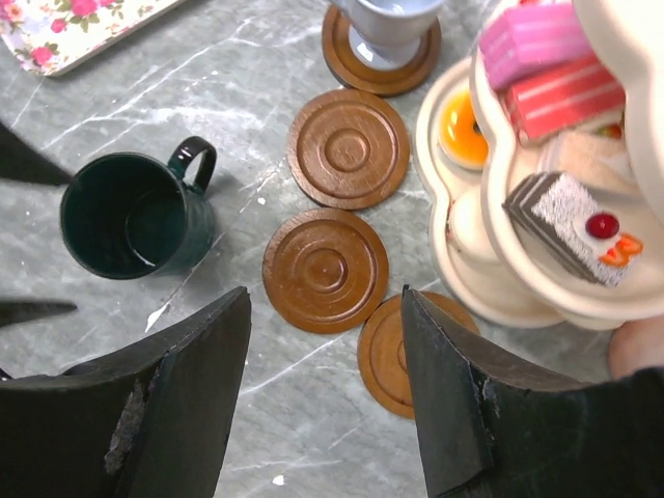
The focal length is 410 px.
Which side of the gripper, from the camera's view, would a correct description put the dark green mug on, right or left? Format: JSON -> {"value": "left"}
If each half of the frame held a separate inventory, which half's inventory, right or left, would contain the dark green mug? Format: JSON -> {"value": "left"}
